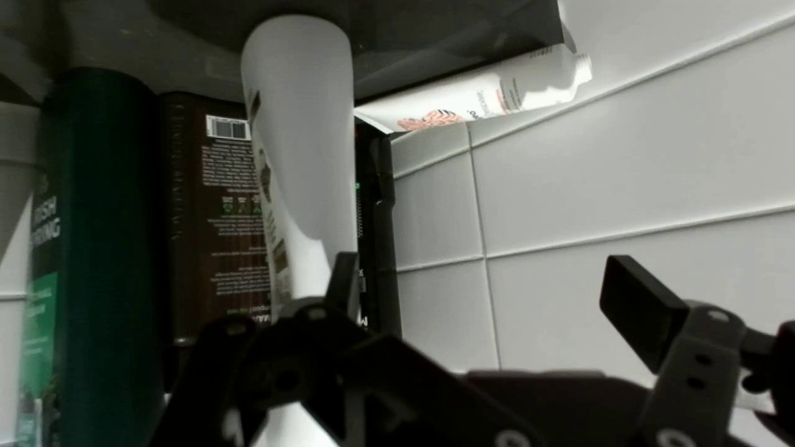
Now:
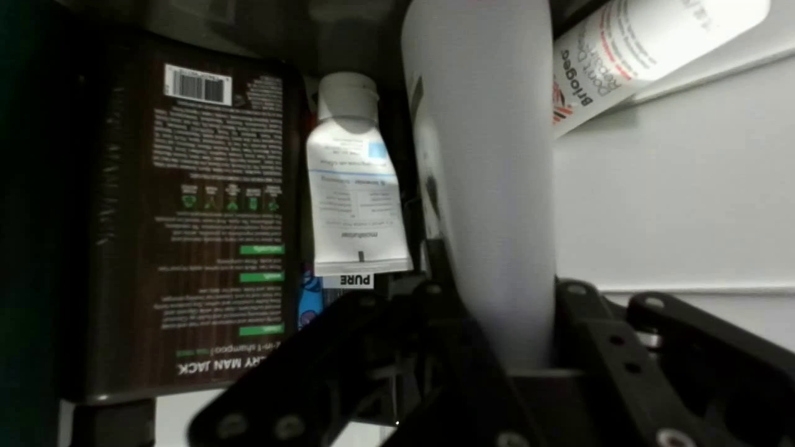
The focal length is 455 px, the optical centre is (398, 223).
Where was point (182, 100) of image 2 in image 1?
[218, 139]
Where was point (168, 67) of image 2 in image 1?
[208, 117]
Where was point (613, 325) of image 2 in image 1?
on the gripper
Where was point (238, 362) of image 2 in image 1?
[268, 317]
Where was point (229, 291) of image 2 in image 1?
[259, 268]
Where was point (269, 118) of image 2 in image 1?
hidden
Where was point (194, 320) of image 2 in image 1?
[237, 288]
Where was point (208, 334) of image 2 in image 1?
[247, 298]
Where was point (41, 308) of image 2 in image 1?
[145, 279]
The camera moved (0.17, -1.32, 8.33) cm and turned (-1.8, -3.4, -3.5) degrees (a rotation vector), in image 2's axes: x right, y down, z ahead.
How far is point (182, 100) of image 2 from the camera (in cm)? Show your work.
Same point in image 1: (218, 139)
Lens distortion: small
Corrected for the turn = (218, 139) rotated by (1.8, 3.4, 3.5) degrees = (253, 116)
Shift in x = 253 - 182 = 71 px
Pixels from centre = 253 - 398 = -145 px
Depth = (focal length * move right - pixels from centre * move ahead) / shift = (455 * 0.17 - (-145) * 8.33) / 71 = (77.35 - (-1207.85)) / 71 = 1285.2 / 71 = 18.1 cm
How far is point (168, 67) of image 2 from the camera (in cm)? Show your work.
Same point in image 1: (208, 117)
Lens distortion: small
Corrected for the turn = (208, 117) rotated by (1.8, 3.4, 3.5) degrees = (245, 94)
Shift in x = 245 - 168 = 77 px
Pixels from centre = 245 - 398 = -153 px
Depth = (focal length * move right - pixels from centre * move ahead) / shift = (455 * 0.17 - (-153) * 8.33) / 77 = (77.35 - (-1274.49)) / 77 = 1351.84 / 77 = 17.6 cm
